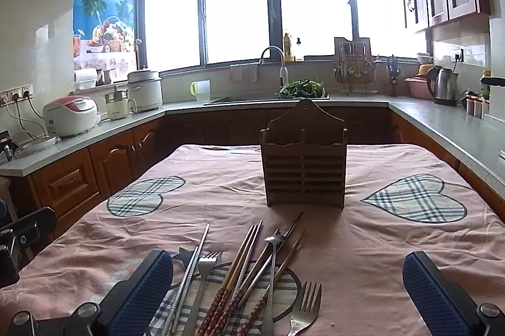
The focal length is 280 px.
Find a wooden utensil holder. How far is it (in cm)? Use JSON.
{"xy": [304, 169], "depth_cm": 47.4}
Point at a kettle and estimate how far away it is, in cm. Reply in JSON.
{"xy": [444, 87], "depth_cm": 139.5}
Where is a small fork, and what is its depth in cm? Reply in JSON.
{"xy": [198, 301], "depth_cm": 28.4}
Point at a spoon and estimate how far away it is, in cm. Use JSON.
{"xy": [272, 281], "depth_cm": 31.0}
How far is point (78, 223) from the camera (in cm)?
42.8
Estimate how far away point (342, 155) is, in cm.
45.6
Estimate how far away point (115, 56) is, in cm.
193.9
